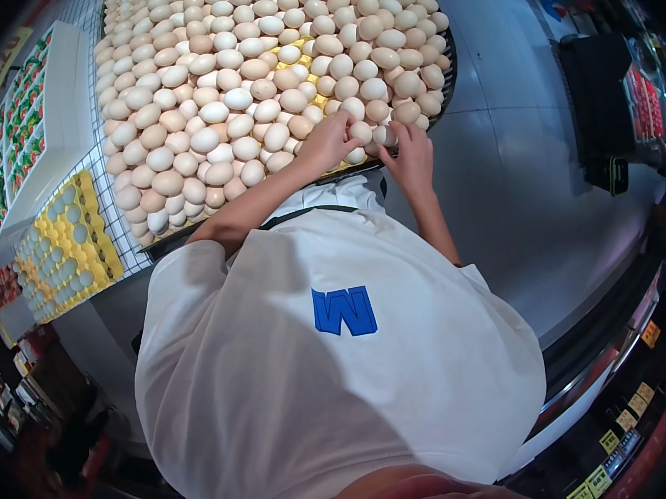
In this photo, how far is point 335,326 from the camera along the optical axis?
0.193 m

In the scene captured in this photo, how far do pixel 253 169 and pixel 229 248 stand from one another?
0.164 m

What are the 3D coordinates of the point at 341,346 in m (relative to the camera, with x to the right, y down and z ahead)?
(0.006, 0.071, 0.177)

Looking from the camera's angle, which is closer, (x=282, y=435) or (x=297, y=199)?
(x=282, y=435)

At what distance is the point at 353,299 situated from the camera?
218 millimetres

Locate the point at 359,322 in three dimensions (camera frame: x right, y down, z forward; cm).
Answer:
(2.1, 5.9, 20.0)

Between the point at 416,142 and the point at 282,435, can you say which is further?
the point at 416,142

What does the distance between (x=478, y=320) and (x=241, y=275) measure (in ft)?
0.738

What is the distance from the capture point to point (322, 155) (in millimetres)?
353

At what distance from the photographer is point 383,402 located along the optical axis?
0.149 m

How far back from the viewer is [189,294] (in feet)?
0.767

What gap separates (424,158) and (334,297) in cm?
28.3

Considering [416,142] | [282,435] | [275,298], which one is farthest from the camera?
[416,142]

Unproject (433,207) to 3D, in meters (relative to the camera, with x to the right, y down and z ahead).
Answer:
(0.164, -0.070, 0.392)

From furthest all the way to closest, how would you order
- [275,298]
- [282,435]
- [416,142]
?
[416,142]
[275,298]
[282,435]

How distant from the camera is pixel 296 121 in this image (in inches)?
16.09

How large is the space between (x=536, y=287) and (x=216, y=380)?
105.03 inches

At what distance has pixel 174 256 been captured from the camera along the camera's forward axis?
0.296m

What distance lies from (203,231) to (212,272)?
7.6 centimetres

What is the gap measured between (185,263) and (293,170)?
19.8 cm

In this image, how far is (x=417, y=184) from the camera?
1.256ft

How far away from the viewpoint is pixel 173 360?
16.9cm
